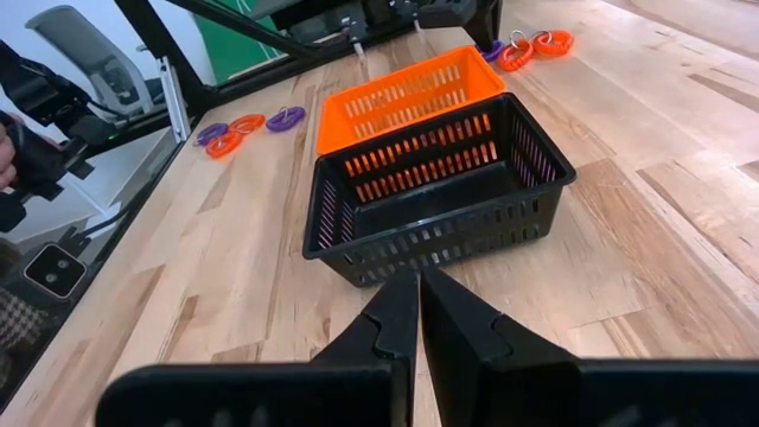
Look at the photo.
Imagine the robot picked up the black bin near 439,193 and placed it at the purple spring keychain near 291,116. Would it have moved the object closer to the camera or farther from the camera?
Farther.

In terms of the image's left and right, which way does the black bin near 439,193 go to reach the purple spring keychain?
Left.

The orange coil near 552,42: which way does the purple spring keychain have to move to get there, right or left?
Right.

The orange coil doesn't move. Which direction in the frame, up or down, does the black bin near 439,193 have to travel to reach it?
Up.

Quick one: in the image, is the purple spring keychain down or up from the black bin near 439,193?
Up.

